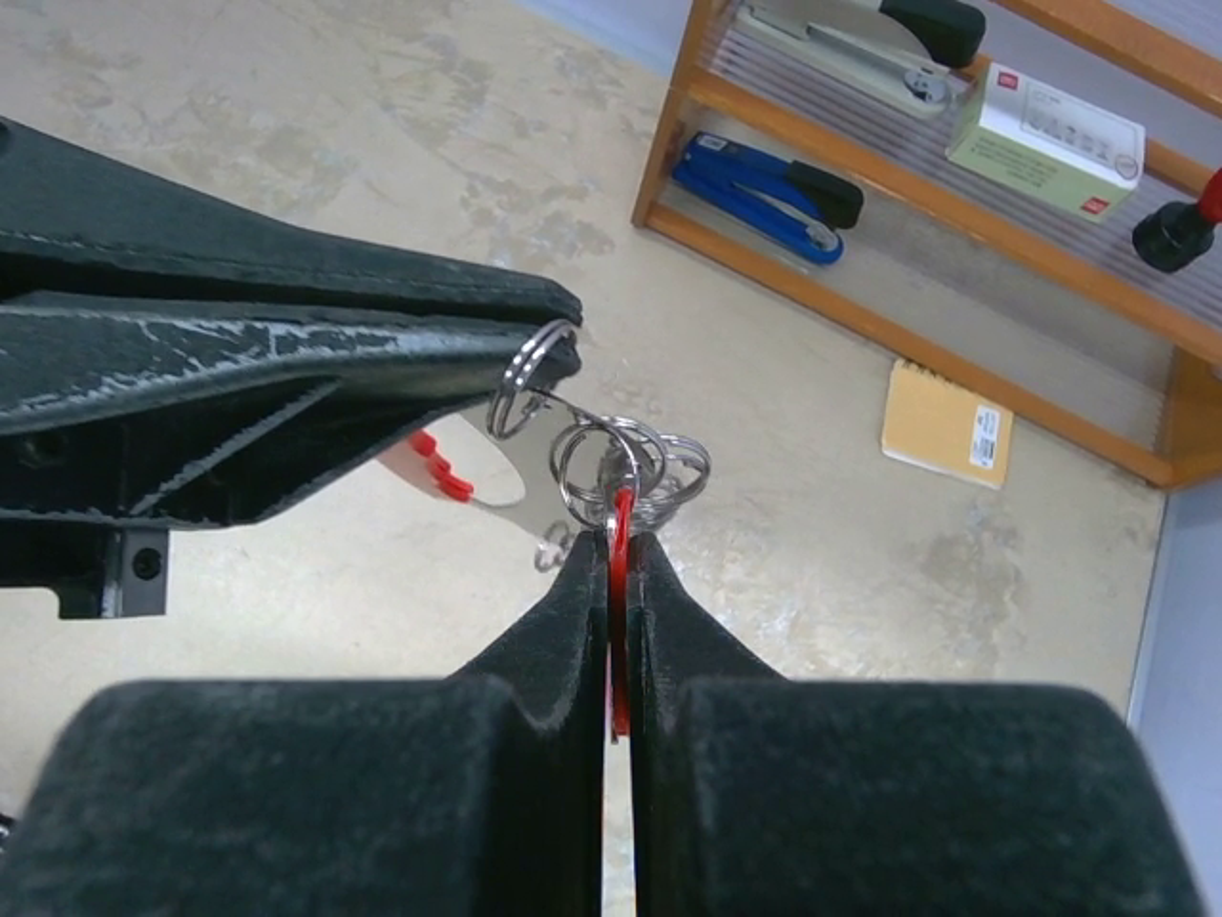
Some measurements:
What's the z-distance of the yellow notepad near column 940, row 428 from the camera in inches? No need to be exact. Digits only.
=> 23
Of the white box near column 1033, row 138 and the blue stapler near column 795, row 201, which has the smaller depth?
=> white box
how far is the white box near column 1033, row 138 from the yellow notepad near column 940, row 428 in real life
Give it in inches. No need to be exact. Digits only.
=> 9
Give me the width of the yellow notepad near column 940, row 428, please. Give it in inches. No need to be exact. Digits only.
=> 4
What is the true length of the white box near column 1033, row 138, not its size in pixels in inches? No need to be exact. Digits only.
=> 5
